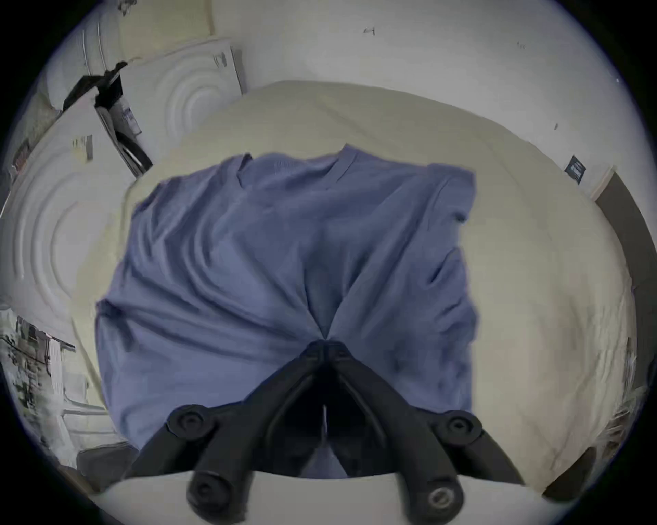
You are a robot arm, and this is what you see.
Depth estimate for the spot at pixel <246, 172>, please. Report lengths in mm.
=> Estimated at 227 mm.
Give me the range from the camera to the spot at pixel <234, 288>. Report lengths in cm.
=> It's about 16.1 cm away.
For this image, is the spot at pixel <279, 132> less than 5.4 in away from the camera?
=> nope
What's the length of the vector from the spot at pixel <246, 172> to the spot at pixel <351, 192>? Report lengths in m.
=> Somewhere around 0.145 m.
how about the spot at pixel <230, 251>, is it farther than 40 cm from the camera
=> nope
